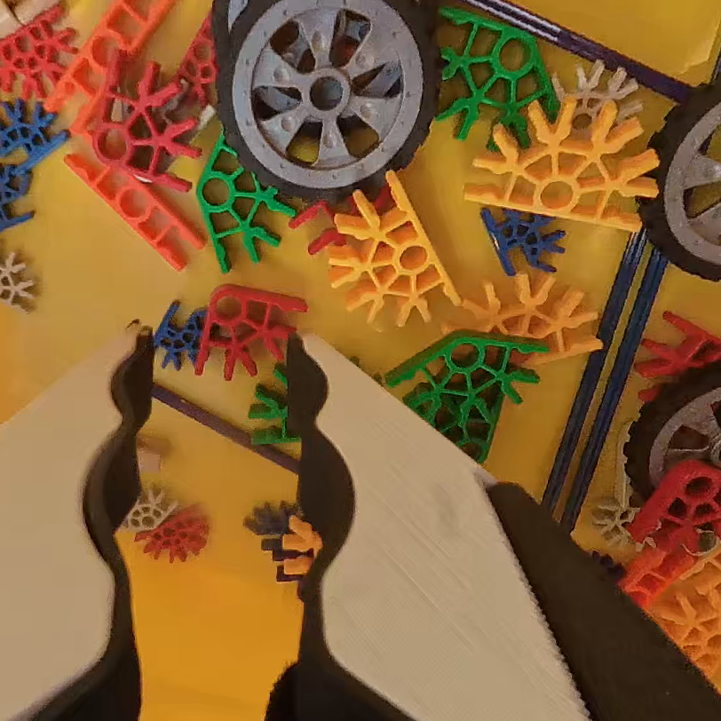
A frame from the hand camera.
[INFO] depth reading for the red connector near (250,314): 181 millimetres
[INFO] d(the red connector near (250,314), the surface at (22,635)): 121 millimetres
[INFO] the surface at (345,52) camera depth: 158 millimetres
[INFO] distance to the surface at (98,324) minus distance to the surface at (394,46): 32 millimetres
